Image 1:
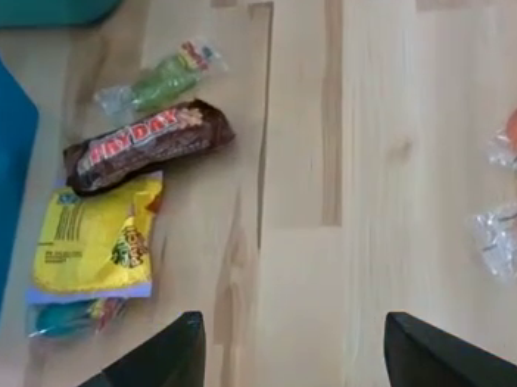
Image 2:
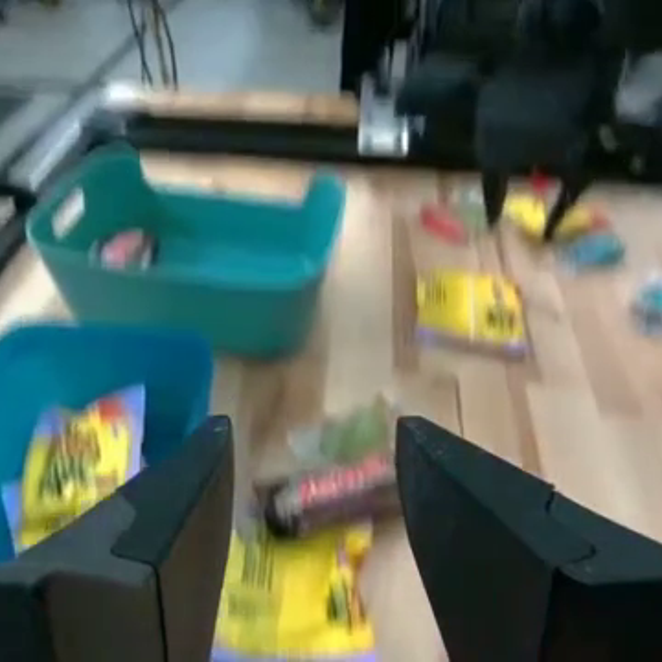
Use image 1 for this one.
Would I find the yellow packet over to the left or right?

left

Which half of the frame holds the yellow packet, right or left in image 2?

right

